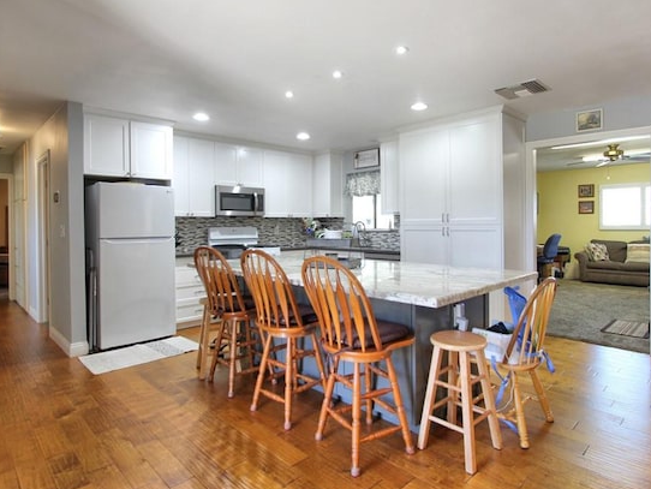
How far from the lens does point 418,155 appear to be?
15.0 ft

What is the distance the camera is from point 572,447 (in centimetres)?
210

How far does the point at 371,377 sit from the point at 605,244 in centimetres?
775

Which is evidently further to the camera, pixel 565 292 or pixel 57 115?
pixel 565 292

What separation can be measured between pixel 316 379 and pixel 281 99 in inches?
94.1

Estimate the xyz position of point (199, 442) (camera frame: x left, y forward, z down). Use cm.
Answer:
(67, 225, 106)

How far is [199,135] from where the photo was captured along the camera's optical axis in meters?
5.05

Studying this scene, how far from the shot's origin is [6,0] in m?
2.06

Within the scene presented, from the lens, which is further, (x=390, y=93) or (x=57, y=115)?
(x=57, y=115)

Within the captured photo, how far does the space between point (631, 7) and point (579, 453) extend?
2327 millimetres

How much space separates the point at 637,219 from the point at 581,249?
117 centimetres

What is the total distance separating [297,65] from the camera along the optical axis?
2.83m

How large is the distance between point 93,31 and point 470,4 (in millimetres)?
2139

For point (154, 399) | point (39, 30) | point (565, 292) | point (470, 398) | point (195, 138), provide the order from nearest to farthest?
point (470, 398)
point (39, 30)
point (154, 399)
point (195, 138)
point (565, 292)

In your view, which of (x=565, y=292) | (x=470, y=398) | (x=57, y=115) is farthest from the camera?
(x=565, y=292)

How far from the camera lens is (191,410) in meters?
2.65

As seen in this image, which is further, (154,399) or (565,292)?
(565,292)

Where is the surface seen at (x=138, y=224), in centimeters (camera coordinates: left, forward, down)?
(187, 412, -21)

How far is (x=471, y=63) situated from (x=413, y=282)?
169 centimetres

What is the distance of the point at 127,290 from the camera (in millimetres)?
4103

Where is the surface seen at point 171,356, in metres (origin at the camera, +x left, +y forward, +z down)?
(1.39, 3.77, 1.01)

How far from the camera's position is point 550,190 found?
9.04 metres

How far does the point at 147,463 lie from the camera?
2076 mm
